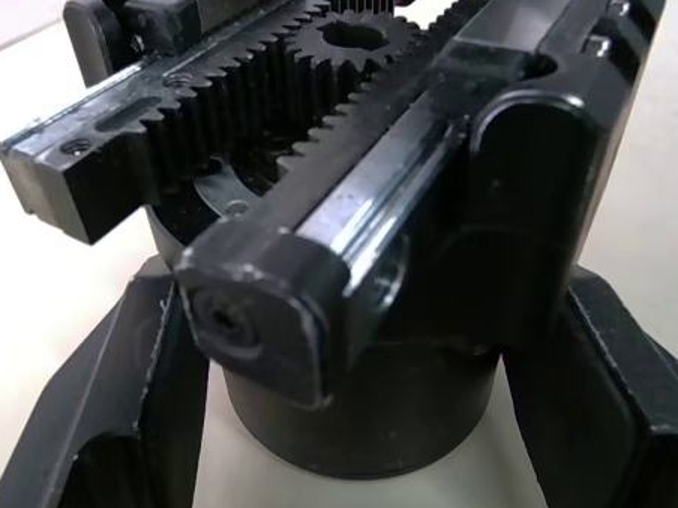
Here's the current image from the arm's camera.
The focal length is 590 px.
[request] dist the point at x=458, y=487 to the point at x=239, y=451?
(a) 0.067 metres (b) 0.034 metres (c) 0.131 metres
[reply] b
[request] Estimate, in the real 3D scene, the distance from the point at x=435, y=447 to the point at x=125, y=162.
(a) 0.110 metres (b) 0.035 metres (c) 0.062 metres (d) 0.020 metres
[reply] c
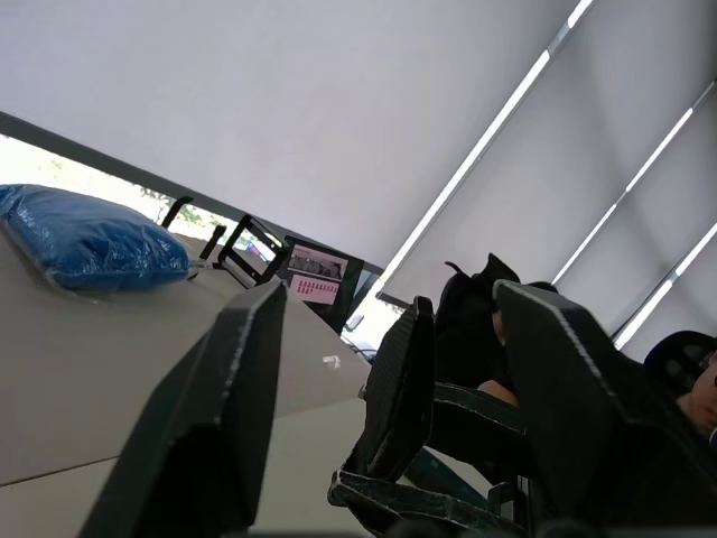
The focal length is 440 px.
[request] dist the point at x=31, y=87 to the point at x=123, y=284?
(a) 0.338 metres (b) 0.218 metres
[reply] a
[request] Estimate, in the real 3D scene, the distance from the point at x=25, y=495 to the point at x=235, y=359.
(a) 0.261 metres (b) 0.166 metres
[reply] a
